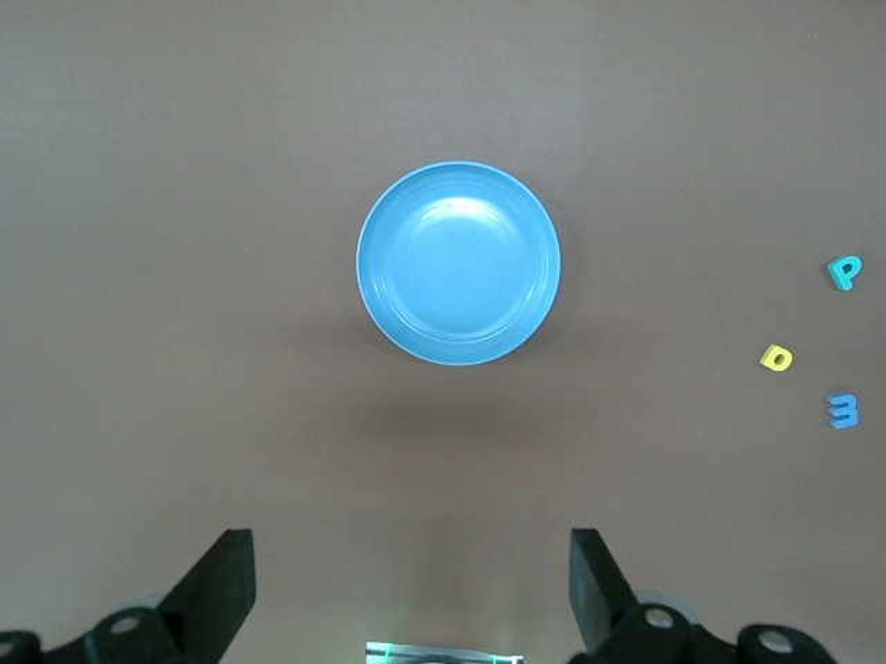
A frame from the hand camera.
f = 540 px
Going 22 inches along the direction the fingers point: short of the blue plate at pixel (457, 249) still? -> no
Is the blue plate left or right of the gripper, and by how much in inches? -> 0.8 inches right
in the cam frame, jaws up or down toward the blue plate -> up
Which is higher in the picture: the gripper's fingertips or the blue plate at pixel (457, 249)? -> the blue plate at pixel (457, 249)
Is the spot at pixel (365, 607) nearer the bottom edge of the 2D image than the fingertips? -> yes
